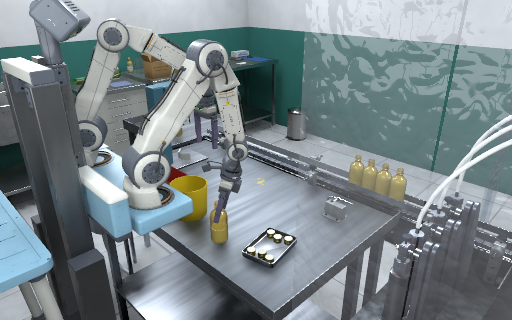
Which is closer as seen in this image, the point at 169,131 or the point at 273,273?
the point at 169,131

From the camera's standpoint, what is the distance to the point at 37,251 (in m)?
0.88

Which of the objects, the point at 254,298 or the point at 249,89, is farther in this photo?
the point at 249,89

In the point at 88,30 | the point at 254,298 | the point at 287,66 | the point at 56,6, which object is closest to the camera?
the point at 56,6

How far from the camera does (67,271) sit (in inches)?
48.96

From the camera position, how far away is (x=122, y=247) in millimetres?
2758

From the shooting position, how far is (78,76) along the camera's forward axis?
380.0 cm

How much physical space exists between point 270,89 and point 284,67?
0.41 meters

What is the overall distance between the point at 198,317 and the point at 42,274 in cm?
110.9

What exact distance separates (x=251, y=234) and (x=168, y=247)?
1.57m

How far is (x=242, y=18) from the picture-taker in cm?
506.2

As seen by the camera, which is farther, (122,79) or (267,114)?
(267,114)

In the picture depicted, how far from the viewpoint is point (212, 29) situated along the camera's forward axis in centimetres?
477.6

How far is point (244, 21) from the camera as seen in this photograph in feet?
16.73

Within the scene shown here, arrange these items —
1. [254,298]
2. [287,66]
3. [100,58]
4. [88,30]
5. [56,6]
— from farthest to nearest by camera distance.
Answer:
[287,66], [88,30], [100,58], [254,298], [56,6]

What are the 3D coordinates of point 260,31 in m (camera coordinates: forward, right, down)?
(5.035, 0.059, -1.692)

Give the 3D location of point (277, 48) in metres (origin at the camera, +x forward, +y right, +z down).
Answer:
(4.910, 0.276, -1.432)

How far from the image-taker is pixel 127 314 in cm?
211.1

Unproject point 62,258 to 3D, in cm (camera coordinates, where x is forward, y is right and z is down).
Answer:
(121.8, -61.7, 31.4)

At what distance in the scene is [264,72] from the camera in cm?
519.6

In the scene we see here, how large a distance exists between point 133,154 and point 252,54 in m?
4.52

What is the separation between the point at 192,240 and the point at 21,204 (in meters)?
2.69

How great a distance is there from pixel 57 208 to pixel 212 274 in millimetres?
478
